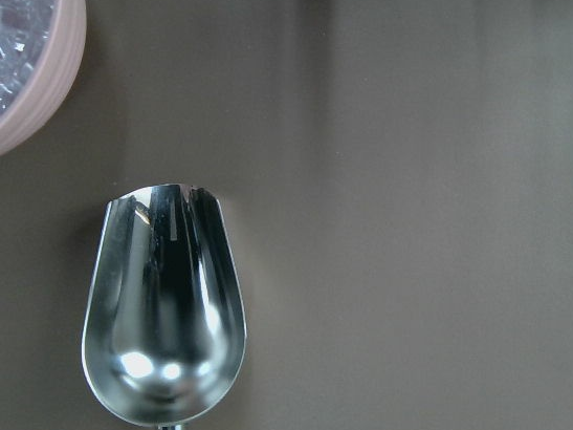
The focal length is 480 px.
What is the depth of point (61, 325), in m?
0.32
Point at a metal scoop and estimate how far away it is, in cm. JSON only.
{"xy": [163, 340], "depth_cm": 30.5}
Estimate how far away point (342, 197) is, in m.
0.34
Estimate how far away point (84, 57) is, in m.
0.32
